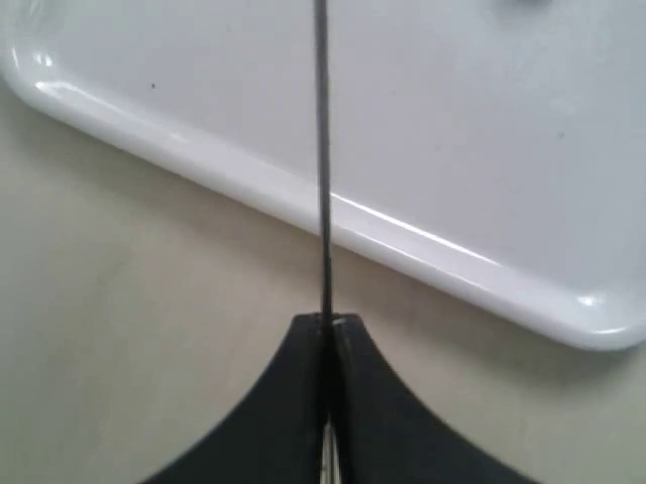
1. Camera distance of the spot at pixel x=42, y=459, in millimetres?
177
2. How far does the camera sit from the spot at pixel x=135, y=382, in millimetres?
178
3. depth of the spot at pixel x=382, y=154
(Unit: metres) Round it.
0.18
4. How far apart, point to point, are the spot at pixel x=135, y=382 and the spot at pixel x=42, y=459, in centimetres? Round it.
4
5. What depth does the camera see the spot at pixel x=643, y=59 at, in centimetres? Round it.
18
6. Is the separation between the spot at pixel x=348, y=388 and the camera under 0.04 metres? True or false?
false
